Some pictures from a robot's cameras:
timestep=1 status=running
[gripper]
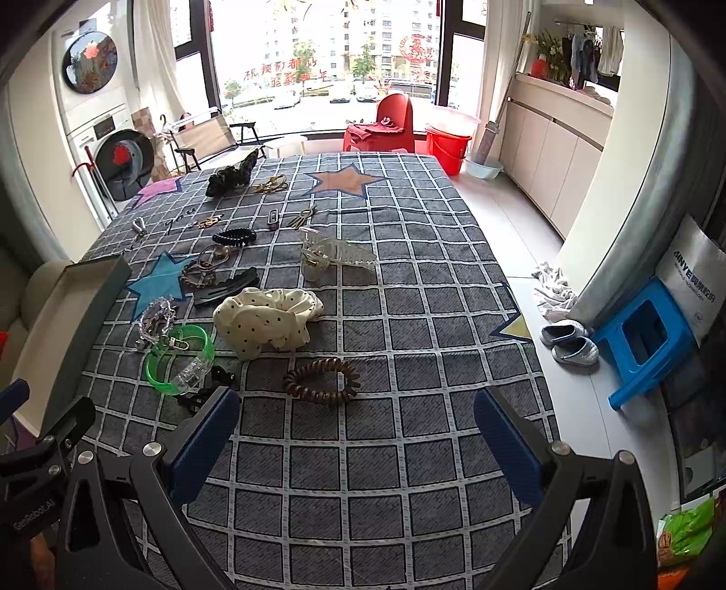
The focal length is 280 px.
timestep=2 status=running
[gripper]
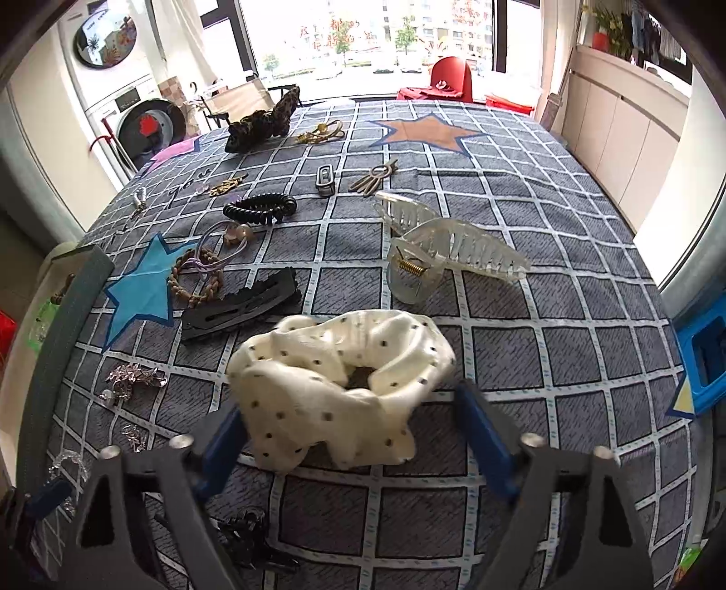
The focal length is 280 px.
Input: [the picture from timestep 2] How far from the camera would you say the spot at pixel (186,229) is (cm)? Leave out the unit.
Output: 21.9
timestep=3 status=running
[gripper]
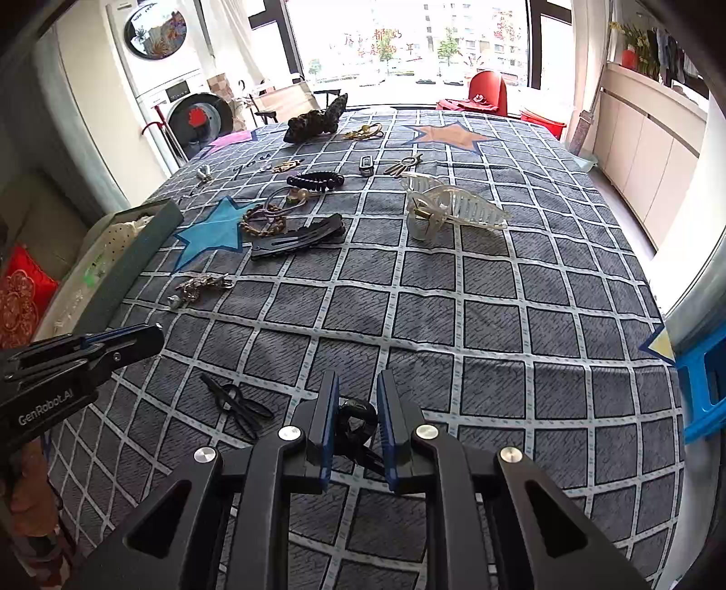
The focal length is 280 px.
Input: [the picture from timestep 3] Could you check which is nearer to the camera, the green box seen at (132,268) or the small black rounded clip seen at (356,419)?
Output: small black rounded clip
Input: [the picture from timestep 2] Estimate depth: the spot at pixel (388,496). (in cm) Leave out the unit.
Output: 9.7
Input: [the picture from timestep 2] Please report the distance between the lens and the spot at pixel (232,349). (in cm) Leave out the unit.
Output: 14.5
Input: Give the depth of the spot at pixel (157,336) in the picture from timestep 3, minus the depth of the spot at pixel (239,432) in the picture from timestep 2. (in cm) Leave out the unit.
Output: 5.1
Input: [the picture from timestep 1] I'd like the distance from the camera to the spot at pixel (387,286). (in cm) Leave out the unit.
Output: 29.1
